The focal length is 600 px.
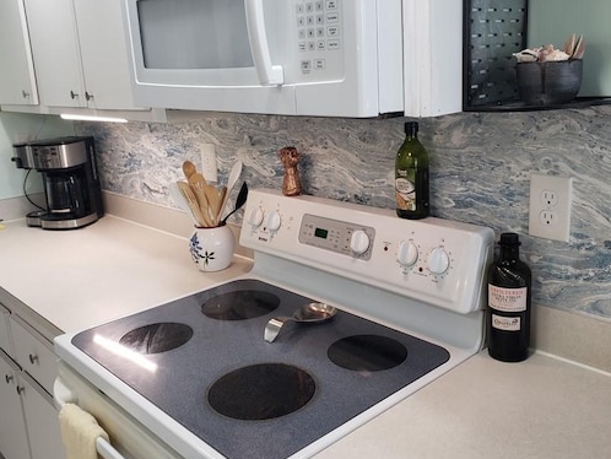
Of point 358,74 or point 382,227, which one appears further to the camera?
point 382,227

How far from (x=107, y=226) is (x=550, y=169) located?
1813 mm

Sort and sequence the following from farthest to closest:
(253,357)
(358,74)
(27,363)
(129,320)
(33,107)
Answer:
1. (33,107)
2. (27,363)
3. (129,320)
4. (253,357)
5. (358,74)

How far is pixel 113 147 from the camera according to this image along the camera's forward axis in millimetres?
2441

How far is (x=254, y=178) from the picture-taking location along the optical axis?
1.76 metres

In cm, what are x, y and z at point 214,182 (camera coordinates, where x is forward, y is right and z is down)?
(195, -30, -15)

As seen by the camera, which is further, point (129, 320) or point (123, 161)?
point (123, 161)

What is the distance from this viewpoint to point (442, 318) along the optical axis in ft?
4.00

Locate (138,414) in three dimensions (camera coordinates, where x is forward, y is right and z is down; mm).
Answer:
(1062, -295, 325)

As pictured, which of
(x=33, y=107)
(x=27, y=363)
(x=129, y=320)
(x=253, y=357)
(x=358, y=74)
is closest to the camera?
(x=358, y=74)

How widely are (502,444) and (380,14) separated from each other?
0.68m

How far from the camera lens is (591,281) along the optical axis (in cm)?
107

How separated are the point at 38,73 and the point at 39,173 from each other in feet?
2.20

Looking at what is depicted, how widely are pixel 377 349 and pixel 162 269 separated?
33.3 inches

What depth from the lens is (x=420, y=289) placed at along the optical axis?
1.18 meters

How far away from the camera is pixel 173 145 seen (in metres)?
2.09

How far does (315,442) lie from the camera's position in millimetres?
907

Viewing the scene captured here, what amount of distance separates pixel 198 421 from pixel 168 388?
0.15m

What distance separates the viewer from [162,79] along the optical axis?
1341 mm

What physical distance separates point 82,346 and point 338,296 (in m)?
0.59

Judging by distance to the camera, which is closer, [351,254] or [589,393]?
[589,393]

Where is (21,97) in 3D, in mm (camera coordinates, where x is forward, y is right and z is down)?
(2224, -1056, -491)

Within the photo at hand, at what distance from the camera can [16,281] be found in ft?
5.90
